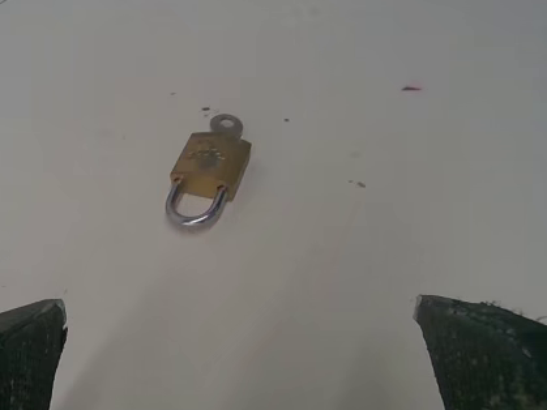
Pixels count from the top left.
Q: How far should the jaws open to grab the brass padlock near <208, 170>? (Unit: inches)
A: The brass padlock near <208, 170> measures 1.0 in across.
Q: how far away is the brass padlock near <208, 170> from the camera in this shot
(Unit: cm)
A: Seen from the camera, the brass padlock near <208, 170> lies at a depth of 17.9 cm.
